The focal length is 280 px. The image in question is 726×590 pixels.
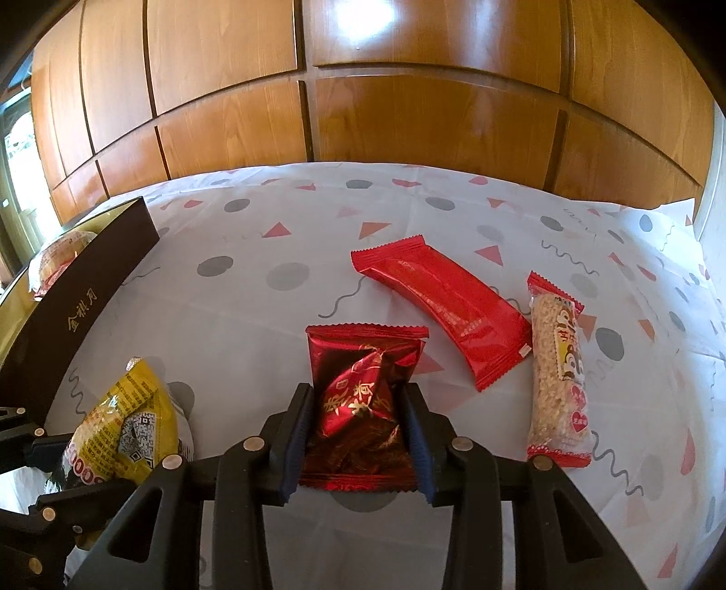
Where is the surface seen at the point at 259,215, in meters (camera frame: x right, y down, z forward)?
(-0.099, -0.102, 0.258)

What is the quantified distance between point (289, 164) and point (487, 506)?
0.472m

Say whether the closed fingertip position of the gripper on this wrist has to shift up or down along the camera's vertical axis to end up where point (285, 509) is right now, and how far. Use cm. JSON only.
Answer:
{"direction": "down", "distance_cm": 3.9}

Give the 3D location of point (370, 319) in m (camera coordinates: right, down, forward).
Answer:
(0.007, 0.001, 0.159)

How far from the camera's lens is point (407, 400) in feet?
0.335

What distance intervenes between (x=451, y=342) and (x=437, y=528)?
95mm

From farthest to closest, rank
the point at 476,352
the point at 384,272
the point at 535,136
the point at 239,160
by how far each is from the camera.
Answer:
the point at 239,160 → the point at 535,136 → the point at 384,272 → the point at 476,352

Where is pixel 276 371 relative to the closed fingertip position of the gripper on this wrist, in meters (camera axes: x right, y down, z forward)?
(-0.042, -0.009, 0.006)

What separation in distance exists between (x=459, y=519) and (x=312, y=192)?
315mm

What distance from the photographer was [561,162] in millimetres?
288

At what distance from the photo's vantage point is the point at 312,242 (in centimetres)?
21.9

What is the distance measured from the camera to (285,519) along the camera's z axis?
0.084 meters

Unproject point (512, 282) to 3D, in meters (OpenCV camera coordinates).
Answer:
(0.114, -0.025, 0.181)

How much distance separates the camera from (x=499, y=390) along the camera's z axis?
0.403ft

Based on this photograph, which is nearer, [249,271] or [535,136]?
[249,271]

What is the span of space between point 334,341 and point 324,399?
25 millimetres

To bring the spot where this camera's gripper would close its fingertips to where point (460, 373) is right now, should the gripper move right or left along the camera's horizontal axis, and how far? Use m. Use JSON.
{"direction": "right", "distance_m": 0.050}

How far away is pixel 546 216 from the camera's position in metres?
0.263

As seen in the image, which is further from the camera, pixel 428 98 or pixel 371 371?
pixel 428 98

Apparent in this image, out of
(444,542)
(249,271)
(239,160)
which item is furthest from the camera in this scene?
(239,160)

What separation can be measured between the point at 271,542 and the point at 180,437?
0.060m

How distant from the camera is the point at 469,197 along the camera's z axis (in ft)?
0.922

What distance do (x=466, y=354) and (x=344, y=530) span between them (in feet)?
0.317

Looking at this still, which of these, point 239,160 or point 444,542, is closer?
point 444,542

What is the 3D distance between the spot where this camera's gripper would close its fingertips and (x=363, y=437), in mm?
34

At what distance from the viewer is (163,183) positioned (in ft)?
1.427

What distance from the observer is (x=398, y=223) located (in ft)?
0.773
